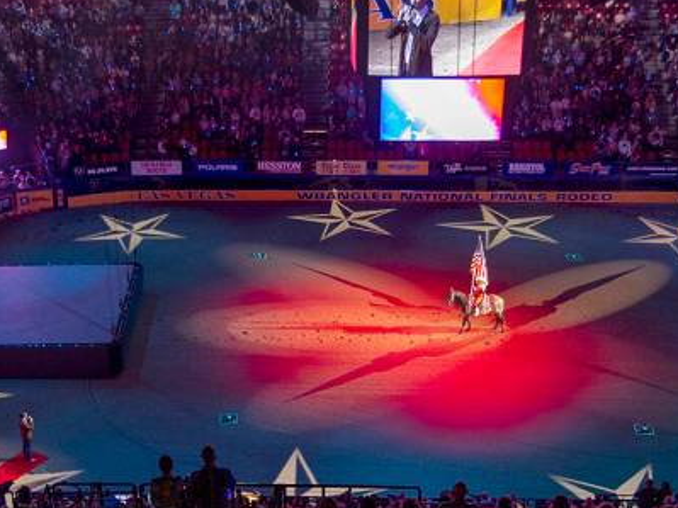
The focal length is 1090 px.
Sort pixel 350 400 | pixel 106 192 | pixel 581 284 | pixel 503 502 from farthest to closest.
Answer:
pixel 106 192 → pixel 581 284 → pixel 350 400 → pixel 503 502

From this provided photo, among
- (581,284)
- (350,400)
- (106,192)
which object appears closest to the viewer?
(350,400)

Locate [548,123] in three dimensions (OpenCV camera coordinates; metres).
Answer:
(7.07, -4.43, 36.50)

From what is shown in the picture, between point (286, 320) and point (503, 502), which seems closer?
point (503, 502)

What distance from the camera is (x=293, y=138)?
3573 centimetres

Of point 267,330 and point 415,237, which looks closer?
point 267,330

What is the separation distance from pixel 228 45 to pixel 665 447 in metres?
25.0

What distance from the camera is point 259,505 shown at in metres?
14.9

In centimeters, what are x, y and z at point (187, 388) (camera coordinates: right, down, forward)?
(-315, 281, 2296)

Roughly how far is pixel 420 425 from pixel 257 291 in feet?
24.9

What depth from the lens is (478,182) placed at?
34558mm

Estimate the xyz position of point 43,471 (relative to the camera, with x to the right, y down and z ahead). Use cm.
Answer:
(-535, 396, 2008)

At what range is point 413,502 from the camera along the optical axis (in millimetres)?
12723

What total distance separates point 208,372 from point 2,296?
548 centimetres

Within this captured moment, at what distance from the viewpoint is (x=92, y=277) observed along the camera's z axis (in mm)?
26467

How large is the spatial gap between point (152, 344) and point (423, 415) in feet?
22.4

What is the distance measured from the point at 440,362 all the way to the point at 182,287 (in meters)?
7.56

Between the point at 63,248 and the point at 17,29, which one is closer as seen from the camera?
the point at 63,248

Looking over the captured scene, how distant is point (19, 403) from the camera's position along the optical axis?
2250 cm

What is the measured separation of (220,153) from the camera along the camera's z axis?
35282mm

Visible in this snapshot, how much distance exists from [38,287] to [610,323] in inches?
531

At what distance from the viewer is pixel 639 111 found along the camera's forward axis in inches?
1434

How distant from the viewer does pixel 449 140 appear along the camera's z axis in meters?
33.6
